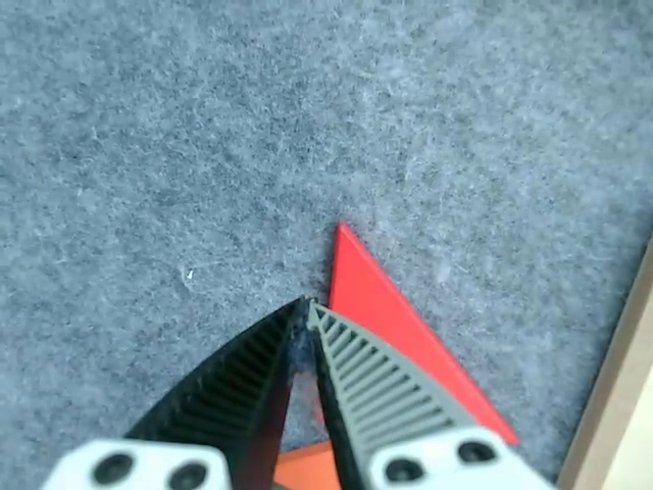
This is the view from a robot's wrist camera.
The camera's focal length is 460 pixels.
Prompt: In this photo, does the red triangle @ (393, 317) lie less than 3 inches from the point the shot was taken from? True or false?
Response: False.

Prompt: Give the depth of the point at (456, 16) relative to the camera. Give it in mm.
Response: It's about 144 millimeters away.

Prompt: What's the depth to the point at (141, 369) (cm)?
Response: Looks like 15.7 centimeters.

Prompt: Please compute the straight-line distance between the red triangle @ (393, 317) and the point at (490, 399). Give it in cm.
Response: It comes to 4.8 centimeters.

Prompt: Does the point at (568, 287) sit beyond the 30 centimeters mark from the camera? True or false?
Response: False.

